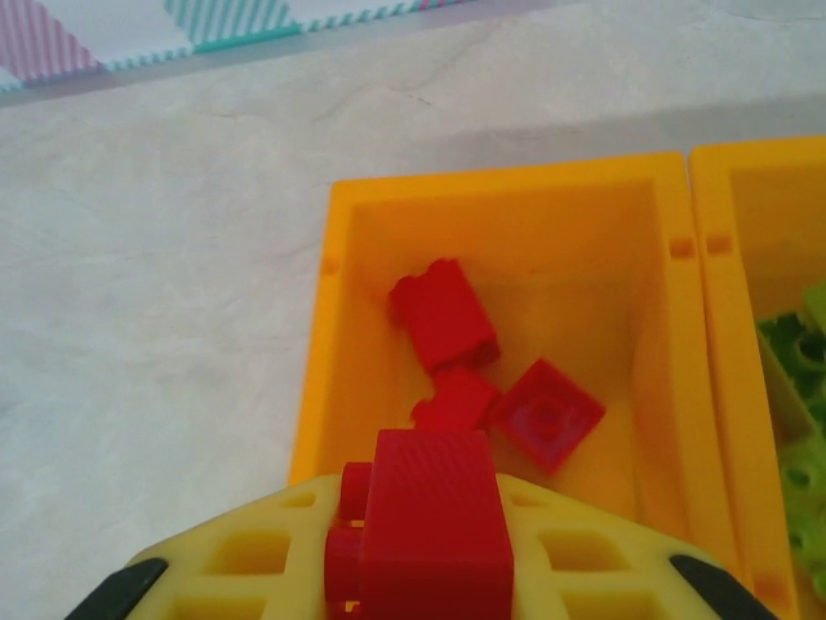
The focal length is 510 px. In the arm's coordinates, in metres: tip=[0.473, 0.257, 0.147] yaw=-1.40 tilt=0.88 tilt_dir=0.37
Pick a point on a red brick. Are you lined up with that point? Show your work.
Red brick: pixel (433, 530)
Going straight down, the gripper lands at: (415, 503)
Gap right in the picture ≈ 0.008 m
Gap up in the picture ≈ -0.004 m
Picture right, in the arm's axes = (cos(yaw), sin(yaw)) = (cos(-1.40), sin(-1.40)) = (0.170, -0.985)
Picture up, in the arm's axes = (-sin(yaw), cos(yaw)) = (0.985, 0.170)
Move = gap right · picture right + gap up · picture up = 0.008 · (0.170, -0.985) + (-0.004) · (0.985, 0.170) = (-0.003, -0.009) m
New position = tip + move = (0.473, 0.257) + (-0.003, -0.009) = (0.470, 0.248) m
Length of the move = √((-0.003)² + (-0.009)²) = 0.009 m
Lined up (within 0.02 m)? 0.009 < 0.02, so yes
